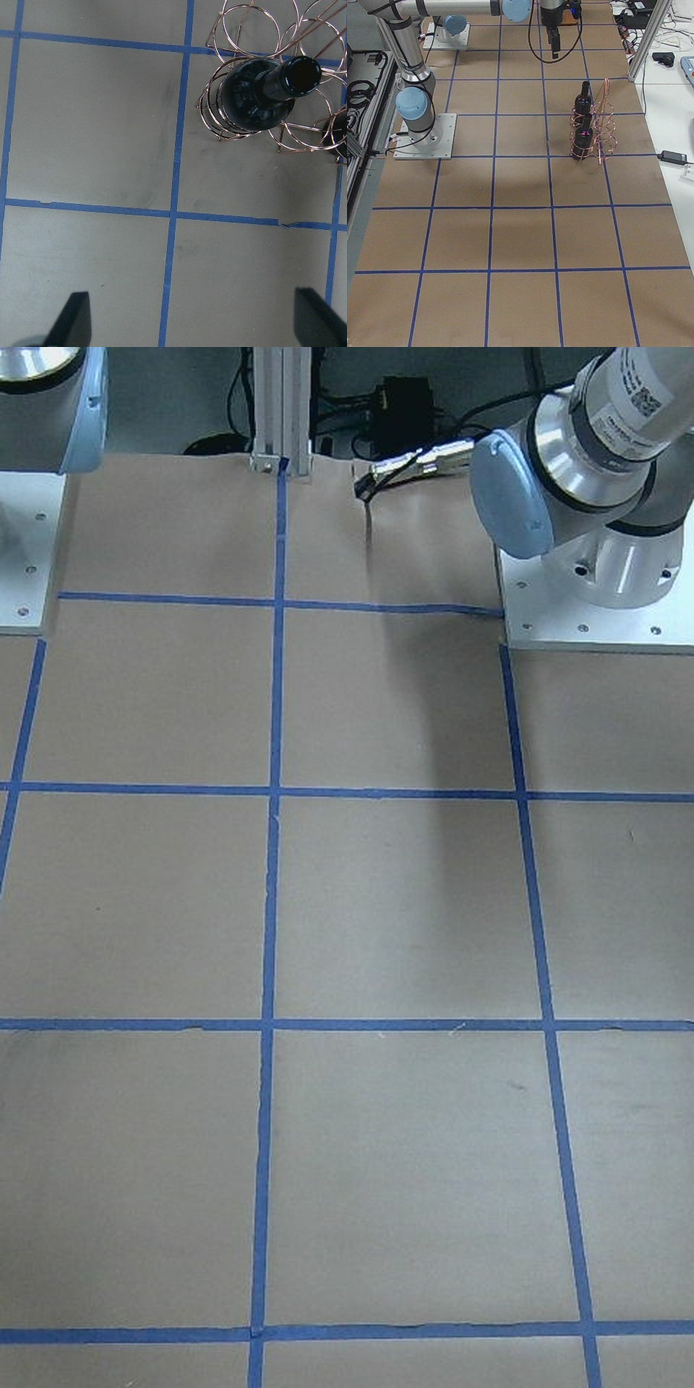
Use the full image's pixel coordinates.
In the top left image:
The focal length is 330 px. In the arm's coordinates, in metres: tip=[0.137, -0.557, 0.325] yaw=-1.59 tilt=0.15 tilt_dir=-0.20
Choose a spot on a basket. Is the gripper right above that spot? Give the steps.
Basket: pixel (271, 30)
Spot straight below the gripper: (168, 225)
Error right in the picture ~ 0.153 m
Error up in the picture ~ 0.280 m
Picture right, in the arm's axes = (cos(yaw), sin(yaw)) = (cos(-1.59), sin(-1.59)) = (-0.019, -1.000)
Picture up, in the arm's axes = (-sin(yaw), cos(yaw)) = (1.000, -0.019)
Move = error right * picture right + error up * picture up = 0.153 * (-0.019, -1.000) + 0.280 * (1.000, -0.019) = (0.277, -0.158) m
Goal = tip + move = (0.137, -0.557) + (0.277, -0.158) = (0.414, -0.715) m
Distance to move = sqrt(0.277**2 + (-0.158)**2) = 0.319 m
Lined up (within 0.02 m)? 0.319 >= 0.02, so no
